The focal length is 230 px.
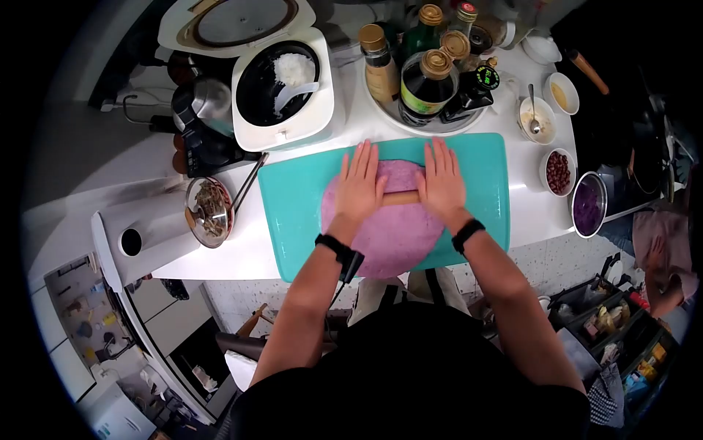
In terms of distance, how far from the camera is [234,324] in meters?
1.884

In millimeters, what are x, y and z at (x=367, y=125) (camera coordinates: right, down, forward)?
(7, -213, 476)

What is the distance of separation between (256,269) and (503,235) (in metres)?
1.811

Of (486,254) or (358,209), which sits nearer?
(486,254)

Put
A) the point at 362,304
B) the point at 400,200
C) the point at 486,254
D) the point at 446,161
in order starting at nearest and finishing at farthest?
the point at 486,254 → the point at 446,161 → the point at 400,200 → the point at 362,304

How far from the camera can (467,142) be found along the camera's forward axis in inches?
16.98

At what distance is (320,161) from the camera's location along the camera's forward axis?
0.505m

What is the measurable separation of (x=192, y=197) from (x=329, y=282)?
21.58 inches

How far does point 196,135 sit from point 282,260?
0.385 metres

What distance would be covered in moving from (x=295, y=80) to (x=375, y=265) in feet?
1.474

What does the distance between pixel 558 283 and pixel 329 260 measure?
2.182 m

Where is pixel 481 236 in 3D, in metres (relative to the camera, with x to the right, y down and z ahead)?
(0.213, 0.030, 0.373)

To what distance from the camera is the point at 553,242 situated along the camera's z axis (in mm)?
1304

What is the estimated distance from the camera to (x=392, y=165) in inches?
18.64

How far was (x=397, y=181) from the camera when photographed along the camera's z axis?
0.481m

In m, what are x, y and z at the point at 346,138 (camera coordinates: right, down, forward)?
(-0.041, -0.182, 0.483)

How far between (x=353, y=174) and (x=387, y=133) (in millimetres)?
130

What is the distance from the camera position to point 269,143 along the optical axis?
1.179 feet

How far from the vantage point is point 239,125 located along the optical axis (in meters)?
0.357

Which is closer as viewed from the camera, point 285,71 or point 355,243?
point 285,71

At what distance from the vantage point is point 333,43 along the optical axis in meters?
0.437

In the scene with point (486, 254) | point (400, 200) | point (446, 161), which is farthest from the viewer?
point (400, 200)

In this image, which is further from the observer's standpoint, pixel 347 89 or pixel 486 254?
pixel 347 89
